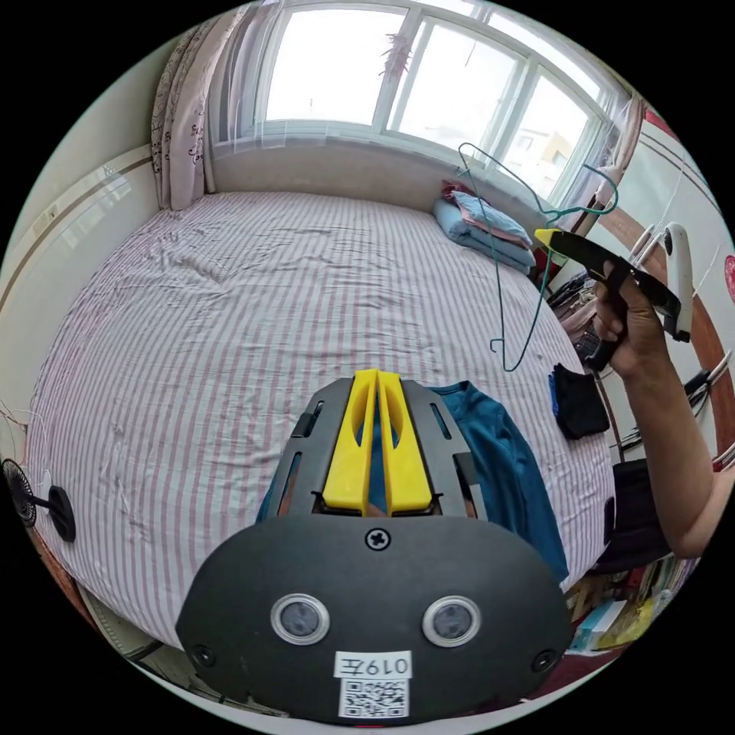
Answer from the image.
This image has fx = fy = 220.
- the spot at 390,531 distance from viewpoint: 50 mm.
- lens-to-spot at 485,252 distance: 1138 mm.
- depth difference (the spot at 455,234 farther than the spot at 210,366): 617 mm.
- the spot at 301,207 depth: 1009 mm.
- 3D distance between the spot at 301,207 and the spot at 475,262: 1057 mm.
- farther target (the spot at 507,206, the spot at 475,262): The spot at 507,206.
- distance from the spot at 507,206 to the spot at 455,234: 870 mm.
